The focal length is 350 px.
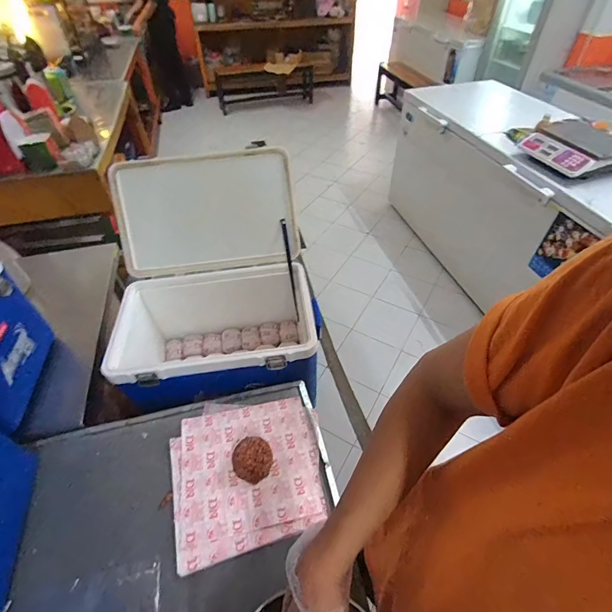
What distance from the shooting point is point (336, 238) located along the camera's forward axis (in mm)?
2522

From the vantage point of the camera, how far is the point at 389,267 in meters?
2.33

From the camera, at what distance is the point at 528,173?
1495 millimetres

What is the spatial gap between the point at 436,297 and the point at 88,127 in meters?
2.16

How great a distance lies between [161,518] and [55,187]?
70.47 inches

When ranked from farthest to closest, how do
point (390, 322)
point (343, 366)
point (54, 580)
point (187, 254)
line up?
point (390, 322)
point (343, 366)
point (187, 254)
point (54, 580)

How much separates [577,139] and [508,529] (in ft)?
5.57

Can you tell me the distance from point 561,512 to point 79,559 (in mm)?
755

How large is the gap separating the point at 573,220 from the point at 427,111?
1.11 m

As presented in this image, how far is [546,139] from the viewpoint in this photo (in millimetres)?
1471

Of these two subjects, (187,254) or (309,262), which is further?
(309,262)

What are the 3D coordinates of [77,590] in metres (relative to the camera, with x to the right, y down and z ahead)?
(-0.385, 0.479, 0.593)

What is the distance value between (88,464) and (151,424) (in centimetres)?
13.5

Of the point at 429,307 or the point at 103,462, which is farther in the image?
the point at 429,307

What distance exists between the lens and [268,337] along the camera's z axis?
107.6cm

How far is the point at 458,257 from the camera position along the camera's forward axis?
2301 millimetres

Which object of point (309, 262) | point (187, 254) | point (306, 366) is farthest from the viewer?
point (309, 262)

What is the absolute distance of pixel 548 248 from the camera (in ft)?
4.90

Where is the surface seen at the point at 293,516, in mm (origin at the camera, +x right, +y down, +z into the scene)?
(-23, 397, 662)

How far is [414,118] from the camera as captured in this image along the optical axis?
223.3 cm

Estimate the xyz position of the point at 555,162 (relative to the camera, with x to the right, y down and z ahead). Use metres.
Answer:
(1.007, -0.580, 1.422)

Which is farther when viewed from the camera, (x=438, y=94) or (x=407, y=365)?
(x=438, y=94)

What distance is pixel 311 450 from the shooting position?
2.445 ft
